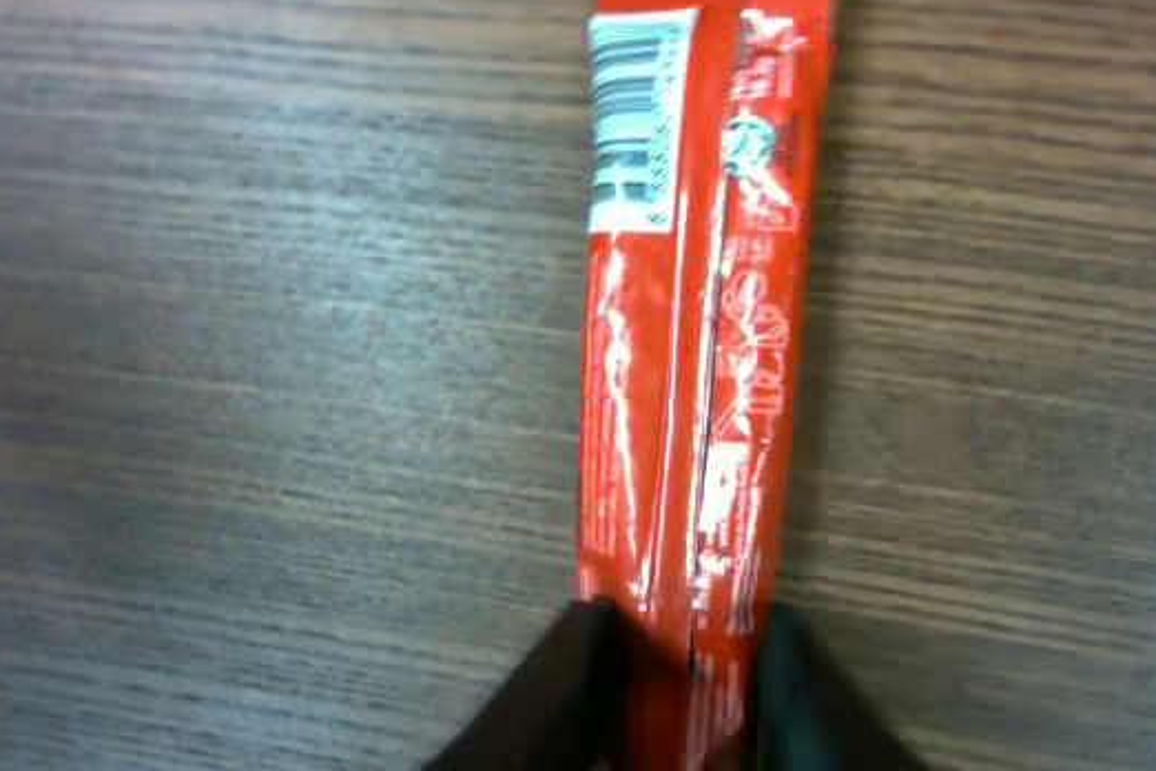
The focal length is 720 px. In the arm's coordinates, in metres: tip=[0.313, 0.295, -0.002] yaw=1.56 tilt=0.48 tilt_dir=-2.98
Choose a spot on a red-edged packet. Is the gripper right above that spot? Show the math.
Red-edged packet: pixel (709, 40)
Spot straight below the gripper: (678, 634)
Offset right in the picture ≈ 0.004 m
Offset up in the picture ≈ 0.076 m
Picture right, in the arm's axes = (cos(yaw), sin(yaw)) = (cos(1.56), sin(1.56)) = (0.011, 1.000)
Picture up, in the arm's axes = (-sin(yaw), cos(yaw)) = (-1.000, 0.011)
Move = offset right * picture right + offset up * picture up = 0.004 * (0.011, 1.000) + 0.076 * (-1.000, 0.011) = (-0.076, 0.005) m
Goal = tip + move = (0.313, 0.295) + (-0.076, 0.005) = (0.237, 0.300) m
Length of the move = sqrt((-0.076)^2 + 0.005^2) = 0.076 m
Lined up (within 0.02 m)? 0.076 >= 0.02, so no
